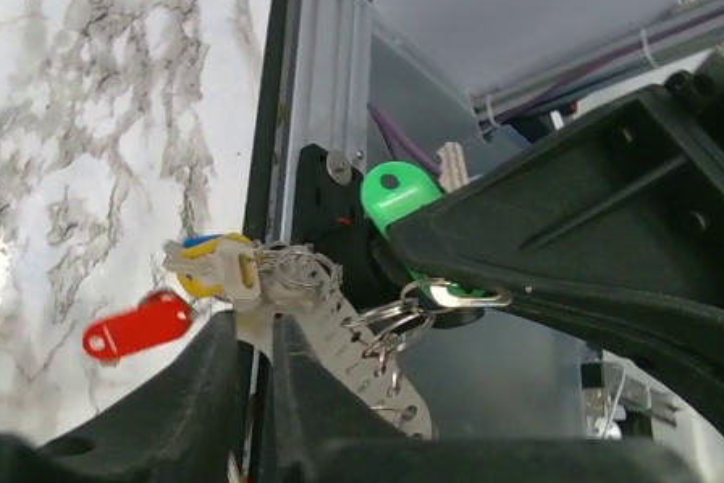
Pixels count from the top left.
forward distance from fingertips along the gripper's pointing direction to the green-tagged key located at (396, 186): 5.2 centimeters
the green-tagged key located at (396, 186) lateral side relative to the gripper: right
